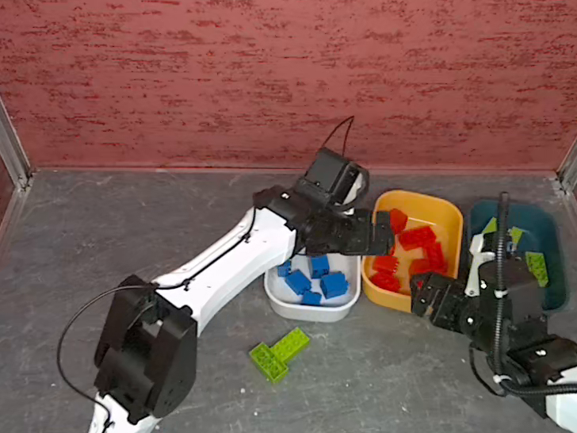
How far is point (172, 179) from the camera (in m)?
1.235
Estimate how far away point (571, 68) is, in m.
1.077
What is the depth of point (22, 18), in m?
0.994
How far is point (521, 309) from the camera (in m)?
0.648
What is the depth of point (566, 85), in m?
1.105
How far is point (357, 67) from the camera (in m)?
1.065
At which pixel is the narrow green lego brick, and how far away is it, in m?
(268, 362), 0.946 m
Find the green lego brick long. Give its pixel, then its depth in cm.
(290, 346), 96.3 cm
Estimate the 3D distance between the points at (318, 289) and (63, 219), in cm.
53.4
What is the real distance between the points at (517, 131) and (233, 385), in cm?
77.3
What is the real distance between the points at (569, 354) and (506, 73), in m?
0.636
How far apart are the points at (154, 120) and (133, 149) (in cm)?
10.3
